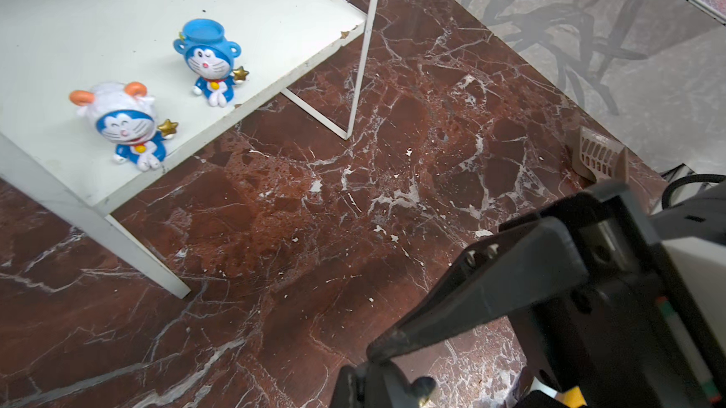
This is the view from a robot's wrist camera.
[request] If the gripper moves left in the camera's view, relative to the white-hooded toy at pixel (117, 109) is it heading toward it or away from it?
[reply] Toward it.
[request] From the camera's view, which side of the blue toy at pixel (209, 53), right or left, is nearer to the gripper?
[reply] Right.
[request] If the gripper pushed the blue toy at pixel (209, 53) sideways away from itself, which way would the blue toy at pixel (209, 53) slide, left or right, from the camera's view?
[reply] Left.
